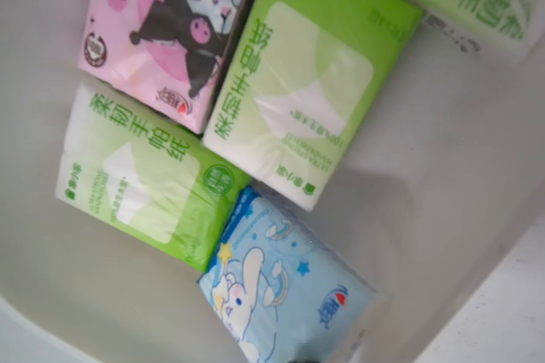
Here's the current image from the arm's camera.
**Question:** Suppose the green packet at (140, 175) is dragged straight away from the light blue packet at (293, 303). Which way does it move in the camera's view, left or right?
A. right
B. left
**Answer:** B. left

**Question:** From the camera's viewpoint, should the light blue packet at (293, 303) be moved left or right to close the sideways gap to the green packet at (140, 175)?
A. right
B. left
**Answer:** B. left

